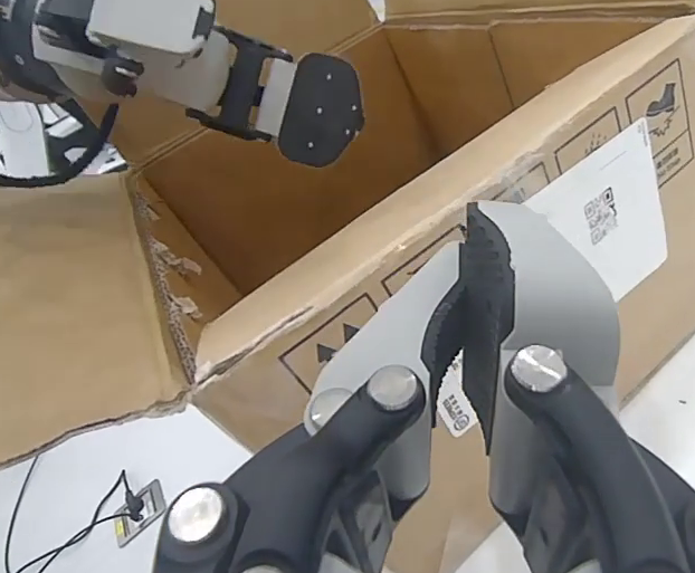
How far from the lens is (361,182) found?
478 millimetres

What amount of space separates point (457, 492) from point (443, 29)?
29.7 cm

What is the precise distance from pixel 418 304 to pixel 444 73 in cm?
33.1

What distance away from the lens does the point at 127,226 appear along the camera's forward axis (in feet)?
0.95

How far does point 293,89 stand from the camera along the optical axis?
0.29 meters

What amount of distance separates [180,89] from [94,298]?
107 millimetres

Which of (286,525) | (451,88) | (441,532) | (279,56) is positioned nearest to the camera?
(286,525)

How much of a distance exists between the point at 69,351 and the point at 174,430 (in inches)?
54.72

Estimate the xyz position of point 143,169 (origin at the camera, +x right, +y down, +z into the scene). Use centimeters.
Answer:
(-14.4, -8.3, 41.9)

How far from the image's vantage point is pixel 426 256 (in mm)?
184

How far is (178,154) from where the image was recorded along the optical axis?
42.3 cm

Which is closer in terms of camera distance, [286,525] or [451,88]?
[286,525]

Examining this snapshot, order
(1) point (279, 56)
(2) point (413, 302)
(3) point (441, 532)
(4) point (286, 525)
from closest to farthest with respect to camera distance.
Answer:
(4) point (286, 525) → (2) point (413, 302) → (3) point (441, 532) → (1) point (279, 56)

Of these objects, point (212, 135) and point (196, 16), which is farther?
point (212, 135)

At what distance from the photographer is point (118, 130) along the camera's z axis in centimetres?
40.8

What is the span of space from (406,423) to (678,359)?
0.768 ft

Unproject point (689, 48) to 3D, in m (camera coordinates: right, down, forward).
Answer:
(0.133, -0.095, 0.184)

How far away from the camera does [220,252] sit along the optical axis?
0.46 m

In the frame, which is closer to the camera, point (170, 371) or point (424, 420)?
point (424, 420)

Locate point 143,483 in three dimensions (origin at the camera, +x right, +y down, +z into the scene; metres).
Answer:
(-0.465, 0.456, 1.402)

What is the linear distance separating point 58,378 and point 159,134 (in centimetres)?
26.3

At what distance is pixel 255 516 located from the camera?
81 millimetres

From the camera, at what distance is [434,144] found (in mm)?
481
